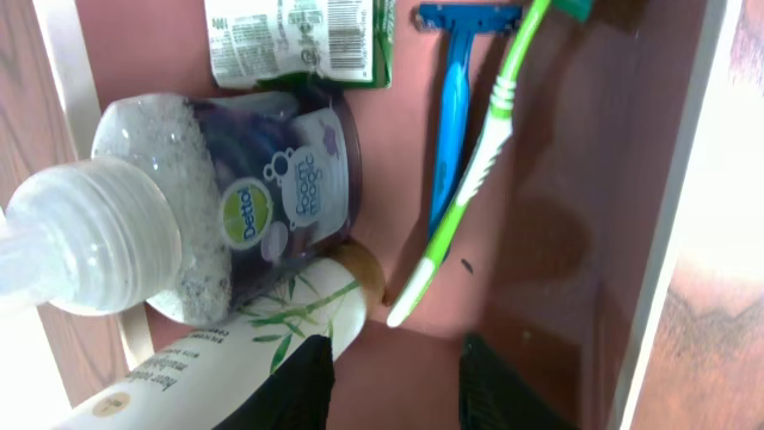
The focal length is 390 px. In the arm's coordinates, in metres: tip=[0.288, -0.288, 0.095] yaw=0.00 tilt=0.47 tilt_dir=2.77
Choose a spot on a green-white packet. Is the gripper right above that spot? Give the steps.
Green-white packet: at (282, 41)
Going straight down, the gripper lands at: (474, 232)
Error right in the picture: about -0.079 m
Error up in the picture: about 0.082 m
Picture right, in the arm's axes = (cos(yaw), sin(yaw)) = (cos(0.00), sin(0.00)) = (1.000, 0.000)
Picture up, in the arm's axes = (-sin(yaw), cos(yaw)) = (0.000, 1.000)
Move = error right * picture right + error up * picture up = -0.079 * (1.000, 0.000) + 0.082 * (0.000, 1.000) = (-0.079, 0.082) m
New position = tip + move = (0.288, -0.288) + (-0.079, 0.082) = (0.209, -0.206) m
Length of the move = sqrt((-0.079)^2 + 0.082^2) = 0.114 m
Lined up (within 0.02 m)? 0.114 >= 0.02, so no
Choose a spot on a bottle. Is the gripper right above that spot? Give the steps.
Bottle: at (213, 192)
Going straight down, the gripper lands at: (474, 232)
Error right in the picture: about -0.060 m
Error up in the picture: about 0.032 m
Picture right, in the arm's axes = (cos(yaw), sin(yaw)) = (cos(0.00), sin(0.00)) = (1.000, 0.000)
Picture up, in the arm's axes = (-sin(yaw), cos(yaw)) = (0.000, 1.000)
Move = error right * picture right + error up * picture up = -0.060 * (1.000, 0.000) + 0.032 * (0.000, 1.000) = (-0.060, 0.032) m
New position = tip + move = (0.288, -0.288) + (-0.060, 0.032) = (0.228, -0.256) m
Length of the move = sqrt((-0.060)^2 + 0.032^2) = 0.068 m
Lined up (within 0.02 m)? 0.068 >= 0.02, so no
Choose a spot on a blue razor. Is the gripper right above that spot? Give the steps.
Blue razor: at (466, 19)
Going straight down, the gripper lands at: (474, 232)
Error right in the picture: about -0.008 m
Error up in the picture: about 0.090 m
Picture right, in the arm's axes = (cos(yaw), sin(yaw)) = (cos(0.00), sin(0.00)) = (1.000, 0.000)
Picture up, in the arm's axes = (-sin(yaw), cos(yaw)) = (0.000, 1.000)
Move = error right * picture right + error up * picture up = -0.008 * (1.000, 0.000) + 0.090 * (0.000, 1.000) = (-0.008, 0.090) m
New position = tip + move = (0.288, -0.288) + (-0.008, 0.090) = (0.280, -0.198) m
Length of the move = sqrt((-0.008)^2 + 0.090^2) = 0.090 m
Lined up (within 0.02 m)? 0.090 >= 0.02, so no
